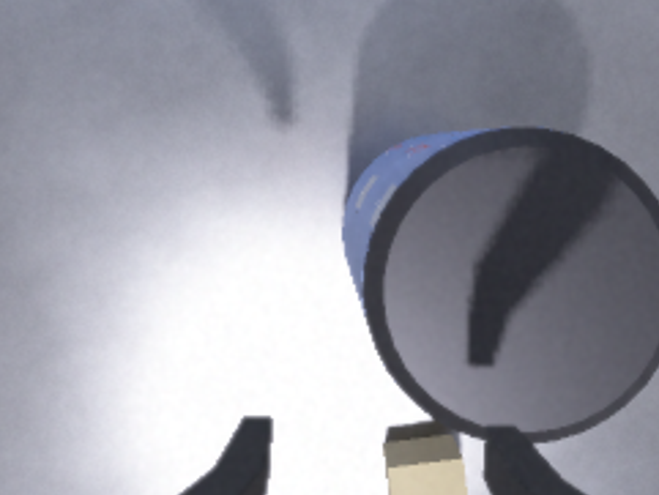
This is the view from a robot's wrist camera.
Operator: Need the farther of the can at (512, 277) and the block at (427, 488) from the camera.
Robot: the block
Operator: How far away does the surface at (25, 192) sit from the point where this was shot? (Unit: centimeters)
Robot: 30.2 centimetres
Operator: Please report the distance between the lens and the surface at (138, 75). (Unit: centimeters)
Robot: 29.8 centimetres
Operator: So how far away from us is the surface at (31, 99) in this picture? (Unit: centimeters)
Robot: 29.8 centimetres
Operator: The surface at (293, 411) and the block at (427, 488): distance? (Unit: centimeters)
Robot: 5.2 centimetres
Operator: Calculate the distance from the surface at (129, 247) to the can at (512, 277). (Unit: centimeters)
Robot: 15.8 centimetres
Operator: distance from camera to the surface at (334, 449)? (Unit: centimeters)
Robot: 31.4 centimetres
